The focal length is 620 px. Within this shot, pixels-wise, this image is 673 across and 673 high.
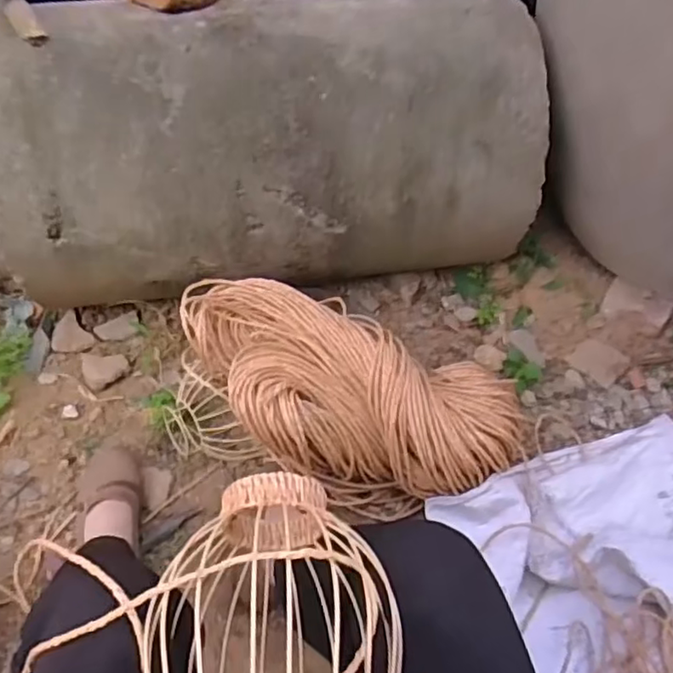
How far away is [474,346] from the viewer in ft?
4.013

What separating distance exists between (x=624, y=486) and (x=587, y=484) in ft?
0.231

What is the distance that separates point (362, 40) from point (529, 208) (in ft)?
1.280

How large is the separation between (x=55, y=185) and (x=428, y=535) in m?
0.730

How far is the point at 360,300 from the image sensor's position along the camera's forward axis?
126.9cm

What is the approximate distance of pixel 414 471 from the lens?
870 mm

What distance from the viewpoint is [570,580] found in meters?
0.855

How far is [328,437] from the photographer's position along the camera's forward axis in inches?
31.79

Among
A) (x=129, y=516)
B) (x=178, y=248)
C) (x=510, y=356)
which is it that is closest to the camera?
(x=129, y=516)

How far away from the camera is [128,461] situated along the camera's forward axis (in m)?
0.924

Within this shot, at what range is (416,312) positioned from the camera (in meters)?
1.247

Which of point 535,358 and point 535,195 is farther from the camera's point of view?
point 535,358

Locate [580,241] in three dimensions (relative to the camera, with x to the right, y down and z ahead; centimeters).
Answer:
(52.8, -20.6, 133.4)

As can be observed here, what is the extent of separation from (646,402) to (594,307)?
237 mm

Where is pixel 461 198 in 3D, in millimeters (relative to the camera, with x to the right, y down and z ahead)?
(208, -229, 1027)

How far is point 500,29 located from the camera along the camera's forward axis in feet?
3.241

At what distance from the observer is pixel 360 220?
1.024 metres

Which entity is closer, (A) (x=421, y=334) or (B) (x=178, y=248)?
(B) (x=178, y=248)

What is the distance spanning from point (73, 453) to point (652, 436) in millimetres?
984

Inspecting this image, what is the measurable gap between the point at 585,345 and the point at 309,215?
23.34 inches

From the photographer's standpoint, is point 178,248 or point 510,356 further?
point 510,356

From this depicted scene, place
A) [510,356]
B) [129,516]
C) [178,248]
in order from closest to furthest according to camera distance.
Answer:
1. [129,516]
2. [178,248]
3. [510,356]

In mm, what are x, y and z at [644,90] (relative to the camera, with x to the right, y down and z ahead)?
(450, -359, 904)
